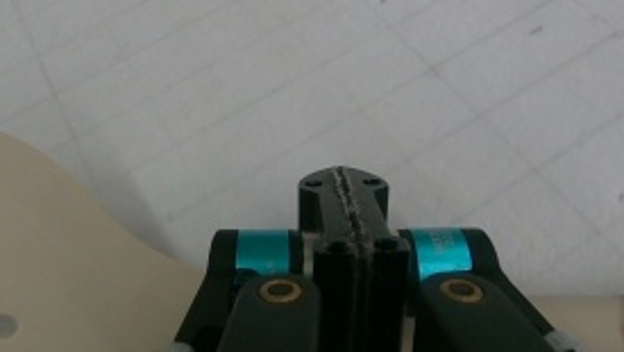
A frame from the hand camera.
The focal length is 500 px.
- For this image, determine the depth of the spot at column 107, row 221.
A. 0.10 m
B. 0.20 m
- A
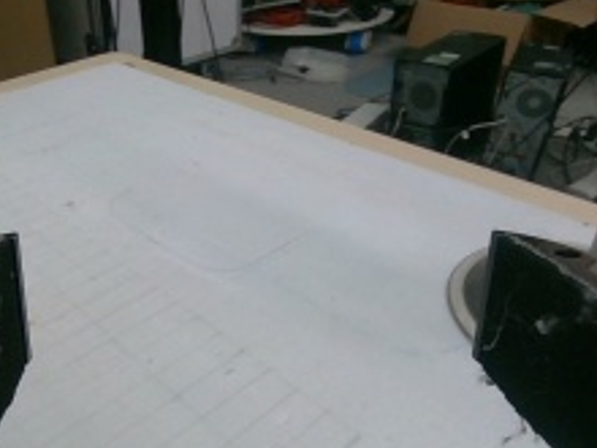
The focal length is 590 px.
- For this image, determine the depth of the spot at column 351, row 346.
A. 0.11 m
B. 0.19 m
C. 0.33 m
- C
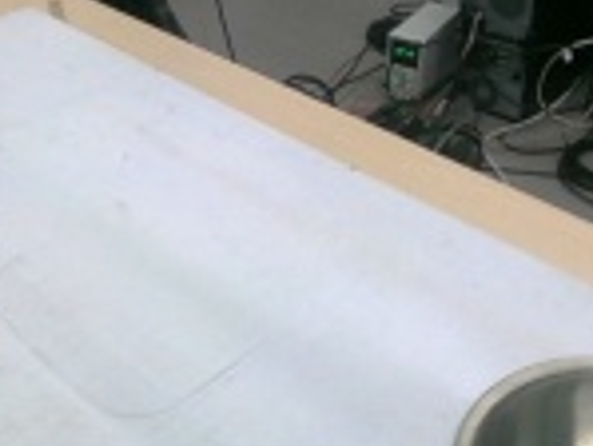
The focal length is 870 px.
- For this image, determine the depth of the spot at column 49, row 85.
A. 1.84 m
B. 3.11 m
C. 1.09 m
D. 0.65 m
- D
